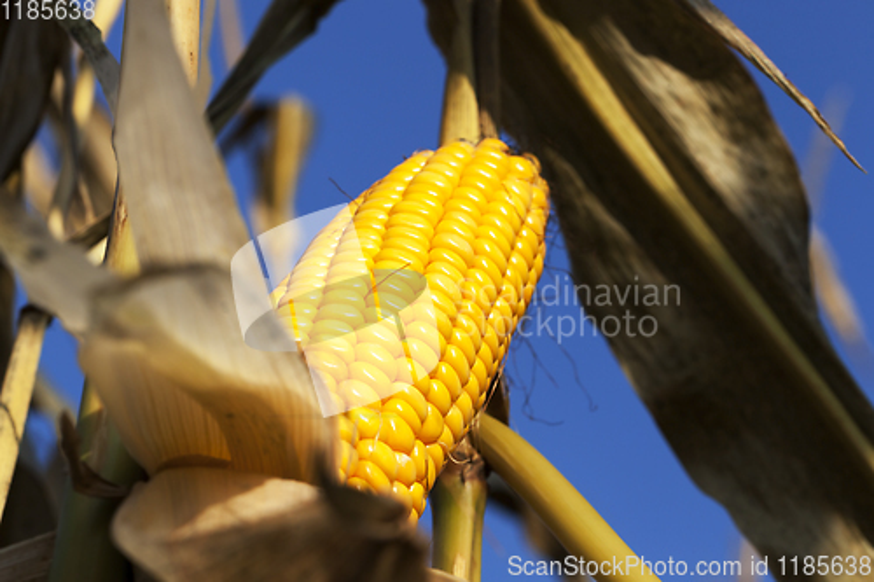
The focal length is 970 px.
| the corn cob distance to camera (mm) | 215 |
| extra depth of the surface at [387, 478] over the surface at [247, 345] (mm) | 52 |
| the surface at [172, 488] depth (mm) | 157 |
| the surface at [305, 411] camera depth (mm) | 147 |
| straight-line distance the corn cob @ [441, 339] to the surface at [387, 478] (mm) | 38 |
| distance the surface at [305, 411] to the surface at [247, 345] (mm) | 16 |
